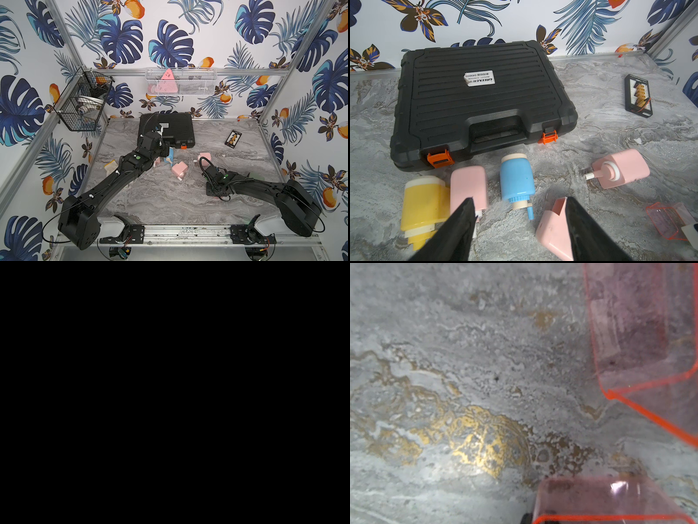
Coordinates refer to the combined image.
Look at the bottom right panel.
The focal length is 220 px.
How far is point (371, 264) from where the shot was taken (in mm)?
89

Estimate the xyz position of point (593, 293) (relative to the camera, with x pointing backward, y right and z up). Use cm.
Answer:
(-8.0, 2.6, 3.4)

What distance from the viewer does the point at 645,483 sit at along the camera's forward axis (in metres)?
0.089

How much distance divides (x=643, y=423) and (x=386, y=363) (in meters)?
0.108

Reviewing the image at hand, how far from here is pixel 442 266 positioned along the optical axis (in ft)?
0.280

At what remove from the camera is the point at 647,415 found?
0.275ft

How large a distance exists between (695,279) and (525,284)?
0.061 meters

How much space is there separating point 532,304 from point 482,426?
50 millimetres

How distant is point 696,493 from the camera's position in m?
0.086

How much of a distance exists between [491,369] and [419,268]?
0.043 m

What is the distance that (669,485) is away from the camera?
87mm

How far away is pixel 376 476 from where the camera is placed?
0.343 ft

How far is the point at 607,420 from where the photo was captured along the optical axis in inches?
3.40

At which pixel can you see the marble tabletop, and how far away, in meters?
(376,381), 0.097 meters

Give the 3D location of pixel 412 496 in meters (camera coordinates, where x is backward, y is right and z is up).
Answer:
(-0.104, -0.051, -0.045)

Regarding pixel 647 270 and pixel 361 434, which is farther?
pixel 361 434
